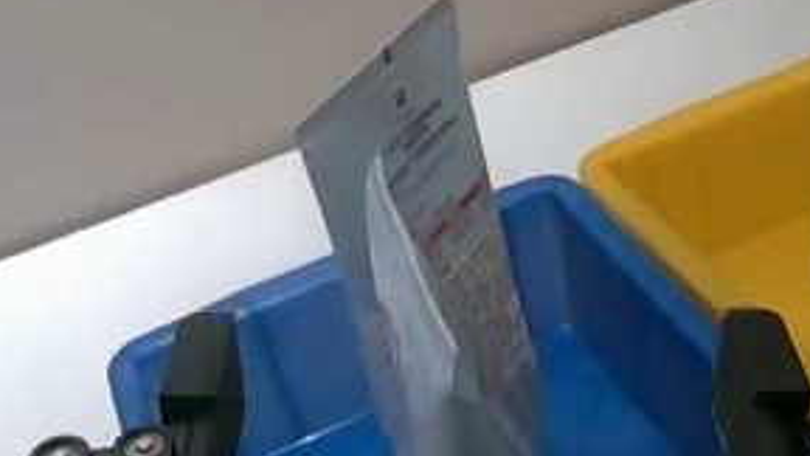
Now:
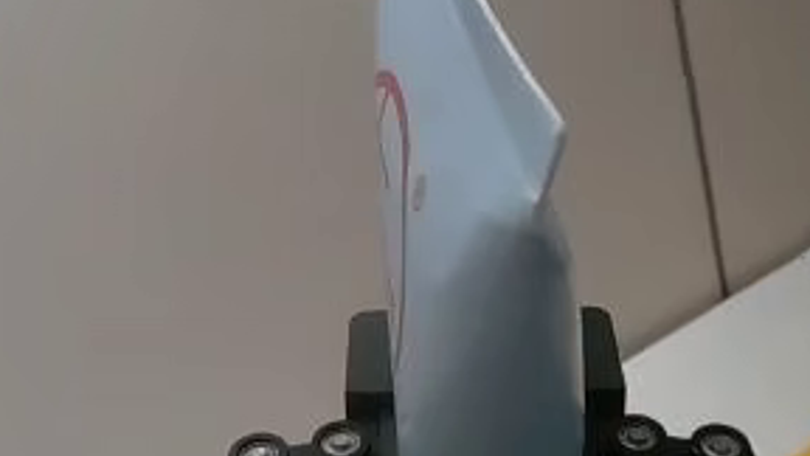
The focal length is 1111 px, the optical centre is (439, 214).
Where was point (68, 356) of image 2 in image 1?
out of view
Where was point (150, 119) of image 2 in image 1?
out of view
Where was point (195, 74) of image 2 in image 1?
out of view
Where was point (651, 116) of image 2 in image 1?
out of view
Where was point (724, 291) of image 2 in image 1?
out of view
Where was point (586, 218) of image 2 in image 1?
out of view
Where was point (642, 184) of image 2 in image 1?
out of view
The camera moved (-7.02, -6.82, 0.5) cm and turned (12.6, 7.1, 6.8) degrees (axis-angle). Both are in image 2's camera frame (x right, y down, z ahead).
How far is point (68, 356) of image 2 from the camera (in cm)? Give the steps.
Same point in image 1: out of view, so can't triangulate
Depth by eye ~ 47.7 cm
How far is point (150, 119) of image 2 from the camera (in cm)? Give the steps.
Same point in image 1: out of view, so can't triangulate
Depth by eye ~ 47.4 cm
